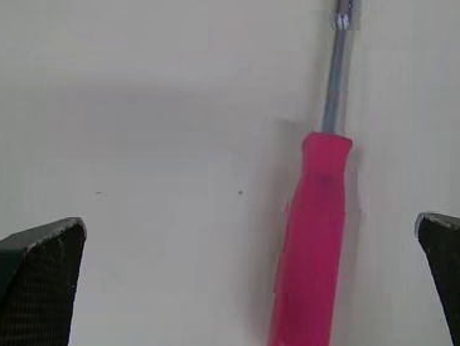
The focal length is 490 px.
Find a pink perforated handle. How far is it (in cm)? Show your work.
Location: (313, 241)
Endpoints: (282, 250), (340, 257)
Size in the image = √((340 − 282)² + (257 − 250)²) = 58 px
True size ≈ 2.0 cm
Depth = focal length × true size ÷ size in the image = 490 × 2.0 ÷ 58 = 16.9 cm
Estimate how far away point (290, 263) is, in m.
0.173
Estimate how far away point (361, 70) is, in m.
0.212
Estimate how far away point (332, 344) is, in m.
0.176
